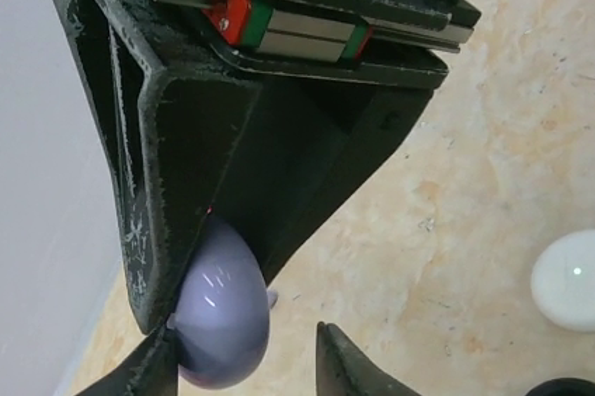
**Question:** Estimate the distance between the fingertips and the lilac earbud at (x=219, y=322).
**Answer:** From the end effector fingertips to the lilac earbud at (x=219, y=322) it is 2.0 cm.

